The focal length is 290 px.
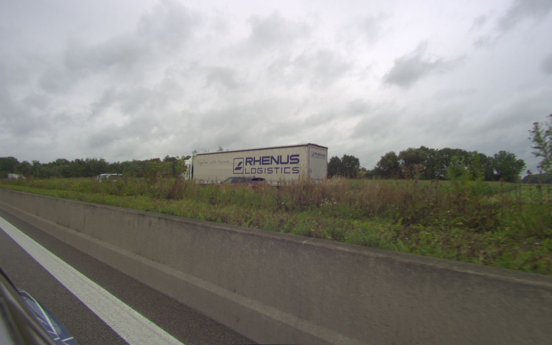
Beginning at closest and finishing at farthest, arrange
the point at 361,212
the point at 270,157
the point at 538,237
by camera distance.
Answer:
the point at 538,237
the point at 361,212
the point at 270,157

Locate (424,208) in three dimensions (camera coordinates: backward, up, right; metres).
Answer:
(-3.35, -0.43, 1.79)

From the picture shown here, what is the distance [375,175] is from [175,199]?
15.4 feet

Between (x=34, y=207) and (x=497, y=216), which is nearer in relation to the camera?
(x=497, y=216)

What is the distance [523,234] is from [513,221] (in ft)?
1.19

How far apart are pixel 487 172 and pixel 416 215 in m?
1.05

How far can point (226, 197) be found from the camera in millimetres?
6018

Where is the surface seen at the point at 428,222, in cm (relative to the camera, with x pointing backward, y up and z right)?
(-337, -58, 185)

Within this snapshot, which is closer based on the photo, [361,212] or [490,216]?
[490,216]

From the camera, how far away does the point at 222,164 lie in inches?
997

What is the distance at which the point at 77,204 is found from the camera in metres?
6.39

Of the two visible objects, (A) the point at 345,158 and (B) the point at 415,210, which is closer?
(B) the point at 415,210

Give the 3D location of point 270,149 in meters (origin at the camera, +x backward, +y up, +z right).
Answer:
(-21.72, 1.66, -0.09)

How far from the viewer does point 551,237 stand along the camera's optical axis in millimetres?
2501

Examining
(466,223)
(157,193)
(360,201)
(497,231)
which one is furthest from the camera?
(157,193)

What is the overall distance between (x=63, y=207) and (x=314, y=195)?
6316 millimetres

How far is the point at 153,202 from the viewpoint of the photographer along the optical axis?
656 centimetres

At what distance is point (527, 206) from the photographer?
3.20 m

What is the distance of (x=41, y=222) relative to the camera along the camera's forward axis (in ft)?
26.9

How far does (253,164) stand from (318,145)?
603 cm

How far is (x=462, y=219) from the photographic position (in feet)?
10.9

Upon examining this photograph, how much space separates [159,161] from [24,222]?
5154 millimetres

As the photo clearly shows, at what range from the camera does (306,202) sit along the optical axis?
5.51 meters
